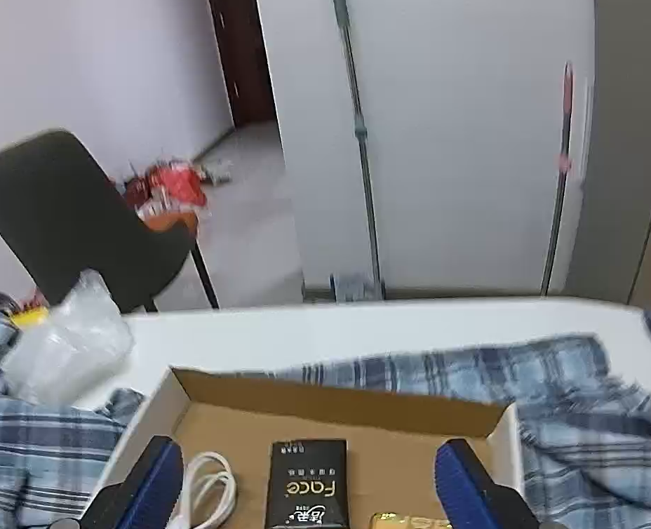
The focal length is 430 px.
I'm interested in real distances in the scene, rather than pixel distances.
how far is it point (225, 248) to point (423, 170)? 1.17 meters.
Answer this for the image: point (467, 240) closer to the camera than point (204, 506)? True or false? False.
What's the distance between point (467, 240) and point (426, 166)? 0.29 meters.
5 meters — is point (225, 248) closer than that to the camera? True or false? True.
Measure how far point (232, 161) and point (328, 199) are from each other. 2.06 meters.
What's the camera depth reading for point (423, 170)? 1.26 meters.
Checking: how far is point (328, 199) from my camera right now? 1.37 meters.
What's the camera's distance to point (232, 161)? 3.21 meters.
